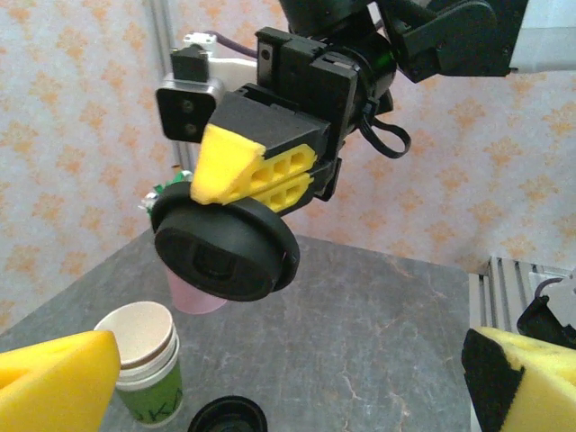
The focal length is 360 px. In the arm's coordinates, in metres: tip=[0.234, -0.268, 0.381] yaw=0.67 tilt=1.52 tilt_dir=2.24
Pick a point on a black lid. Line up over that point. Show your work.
Black lid: at (229, 413)
Spot straight below the gripper: below the picture
Gap right in the picture ≈ -0.078 m
Gap up in the picture ≈ 0.188 m
Picture right, in the arm's axes = (cos(yaw), sin(yaw)) = (cos(0.67), sin(0.67)) = (0.784, 0.621)
Picture up, in the arm's axes = (-sin(yaw), cos(yaw)) = (-0.621, 0.784)
Move = gap right × picture right + gap up × picture up = -0.078 × (0.784, 0.621) + 0.188 × (-0.621, 0.784) = (-0.178, 0.099) m
Target = tip + move = (0.234, -0.268) + (-0.178, 0.099) = (0.056, -0.169) m
Length of the move = √((-0.178)² + 0.099²) = 0.204 m
Lined up already (within 0.02 m)? 0.204 ≥ 0.02, so no
